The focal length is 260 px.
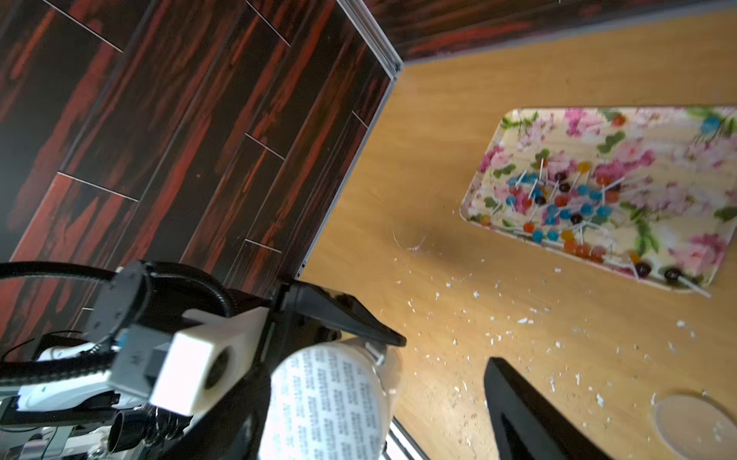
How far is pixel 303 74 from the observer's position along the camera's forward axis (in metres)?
0.665

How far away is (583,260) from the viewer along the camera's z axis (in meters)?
0.340

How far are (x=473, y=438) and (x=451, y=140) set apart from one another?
491 mm

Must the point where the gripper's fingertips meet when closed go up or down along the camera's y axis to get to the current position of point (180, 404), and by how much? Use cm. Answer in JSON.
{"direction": "down", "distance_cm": 2.2}

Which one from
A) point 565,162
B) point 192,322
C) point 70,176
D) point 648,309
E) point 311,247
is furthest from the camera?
point 311,247

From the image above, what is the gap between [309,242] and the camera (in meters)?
0.818

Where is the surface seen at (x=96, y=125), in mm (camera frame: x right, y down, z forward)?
(-501, -173, 465)

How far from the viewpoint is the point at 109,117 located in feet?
1.552

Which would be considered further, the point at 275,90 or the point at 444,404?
the point at 275,90

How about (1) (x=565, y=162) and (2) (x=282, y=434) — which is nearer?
(2) (x=282, y=434)

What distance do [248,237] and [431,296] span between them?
50.7 centimetres

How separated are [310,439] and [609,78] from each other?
56.9 cm

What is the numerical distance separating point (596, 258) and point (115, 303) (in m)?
0.497

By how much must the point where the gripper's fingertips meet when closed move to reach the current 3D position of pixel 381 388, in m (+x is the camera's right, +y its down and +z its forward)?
(0.003, 0.013, 0.014)

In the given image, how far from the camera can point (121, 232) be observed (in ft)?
1.733

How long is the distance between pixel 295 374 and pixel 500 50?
677 mm

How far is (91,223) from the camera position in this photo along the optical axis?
497 millimetres

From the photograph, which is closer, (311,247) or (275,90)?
(275,90)

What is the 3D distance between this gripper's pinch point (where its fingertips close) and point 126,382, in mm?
117

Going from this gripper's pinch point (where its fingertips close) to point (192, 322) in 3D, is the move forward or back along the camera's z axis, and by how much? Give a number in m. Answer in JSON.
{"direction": "forward", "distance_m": 0.042}

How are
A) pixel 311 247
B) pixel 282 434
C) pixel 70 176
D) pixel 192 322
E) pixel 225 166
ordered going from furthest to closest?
pixel 311 247 → pixel 225 166 → pixel 70 176 → pixel 192 322 → pixel 282 434

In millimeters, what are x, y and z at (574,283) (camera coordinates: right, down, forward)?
(267, 69, 342)

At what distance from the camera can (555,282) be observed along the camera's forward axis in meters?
0.356

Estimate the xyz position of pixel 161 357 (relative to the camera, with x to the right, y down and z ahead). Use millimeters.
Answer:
(-98, 56, 119)

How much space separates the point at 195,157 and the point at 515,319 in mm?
689

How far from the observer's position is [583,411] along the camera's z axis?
0.976 ft

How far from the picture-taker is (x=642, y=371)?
28.0 centimetres
